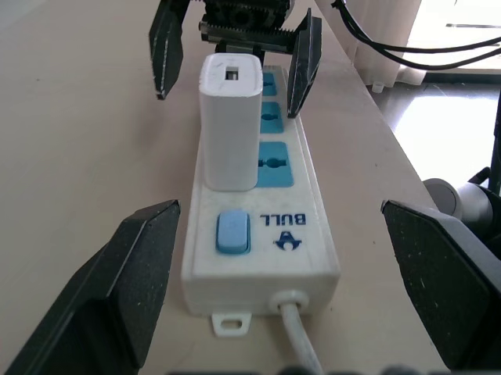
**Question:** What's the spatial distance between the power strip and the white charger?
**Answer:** Roughly 0.043 m.

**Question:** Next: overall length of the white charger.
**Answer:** It comes to about 0.057 m.

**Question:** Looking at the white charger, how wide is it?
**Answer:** roughly 0.021 m

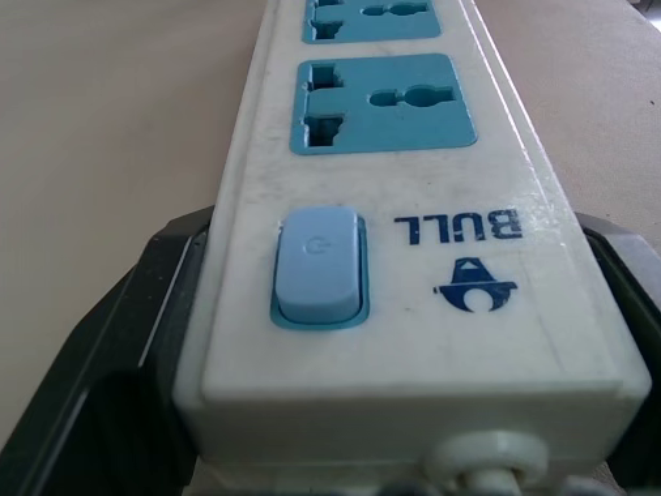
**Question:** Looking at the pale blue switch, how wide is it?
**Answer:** roughly 0.010 m

